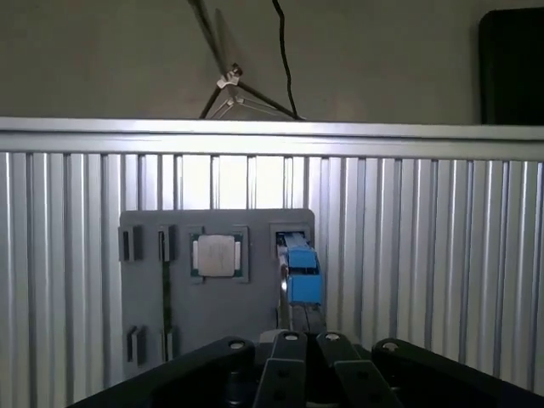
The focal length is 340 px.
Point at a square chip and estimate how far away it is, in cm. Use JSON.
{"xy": [218, 255], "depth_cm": 34.2}
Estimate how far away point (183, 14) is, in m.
1.13
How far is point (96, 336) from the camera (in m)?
0.37
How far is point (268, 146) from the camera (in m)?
0.36
